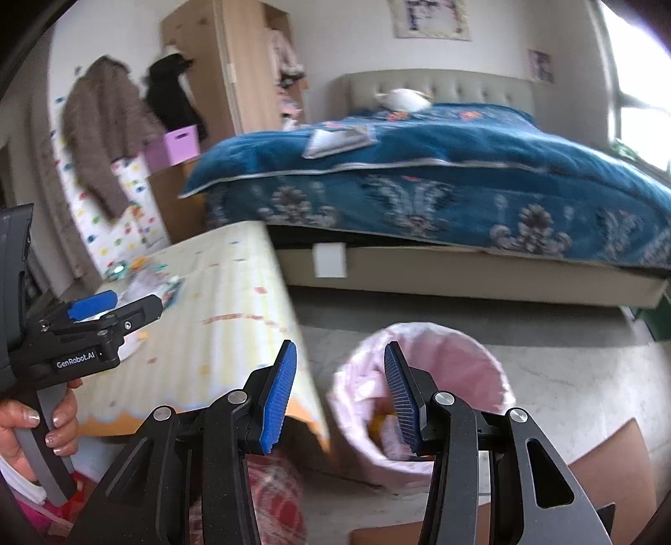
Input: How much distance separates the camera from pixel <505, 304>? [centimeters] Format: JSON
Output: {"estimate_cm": 79.2}
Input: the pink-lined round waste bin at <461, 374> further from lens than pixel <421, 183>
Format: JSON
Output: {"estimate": false}
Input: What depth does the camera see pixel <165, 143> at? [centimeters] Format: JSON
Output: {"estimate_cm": 113.4}
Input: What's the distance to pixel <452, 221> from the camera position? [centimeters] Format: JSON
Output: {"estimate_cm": 52.5}
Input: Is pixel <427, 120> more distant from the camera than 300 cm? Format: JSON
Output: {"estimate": false}
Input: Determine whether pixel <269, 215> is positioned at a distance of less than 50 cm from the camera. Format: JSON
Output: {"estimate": false}
